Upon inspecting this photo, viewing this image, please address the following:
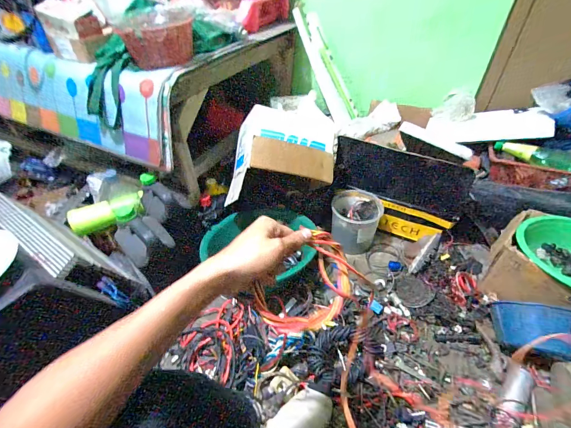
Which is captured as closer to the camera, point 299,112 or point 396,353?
point 396,353

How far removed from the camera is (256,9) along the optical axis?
0.942 metres

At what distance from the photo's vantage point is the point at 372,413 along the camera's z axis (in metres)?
0.653

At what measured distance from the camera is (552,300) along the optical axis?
0.751 m

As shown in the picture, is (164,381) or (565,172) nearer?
(164,381)

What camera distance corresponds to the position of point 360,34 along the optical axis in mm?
1156

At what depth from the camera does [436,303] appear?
0.859 meters

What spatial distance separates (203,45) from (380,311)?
0.892 meters

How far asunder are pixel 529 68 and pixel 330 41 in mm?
687

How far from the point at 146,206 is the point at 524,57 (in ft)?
4.243

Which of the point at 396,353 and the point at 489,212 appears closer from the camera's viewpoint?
the point at 396,353

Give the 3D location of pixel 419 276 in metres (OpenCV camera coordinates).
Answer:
(0.420, 0.196, 0.935)

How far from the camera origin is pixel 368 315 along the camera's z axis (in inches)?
32.93

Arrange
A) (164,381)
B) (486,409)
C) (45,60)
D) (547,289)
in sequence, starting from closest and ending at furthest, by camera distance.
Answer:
(164,381), (486,409), (547,289), (45,60)

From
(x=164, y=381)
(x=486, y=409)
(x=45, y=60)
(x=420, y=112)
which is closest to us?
(x=164, y=381)

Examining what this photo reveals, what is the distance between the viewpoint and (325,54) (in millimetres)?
1109

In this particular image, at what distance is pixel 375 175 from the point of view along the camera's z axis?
1027mm

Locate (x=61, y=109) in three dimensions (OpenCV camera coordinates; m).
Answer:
(-0.661, -0.308, 0.852)

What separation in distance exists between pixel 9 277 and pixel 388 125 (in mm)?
1165

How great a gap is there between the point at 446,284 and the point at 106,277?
934 mm

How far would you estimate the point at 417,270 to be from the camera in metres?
0.945

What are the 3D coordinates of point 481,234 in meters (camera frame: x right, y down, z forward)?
(0.653, 0.070, 0.995)

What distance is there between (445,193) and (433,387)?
0.596m
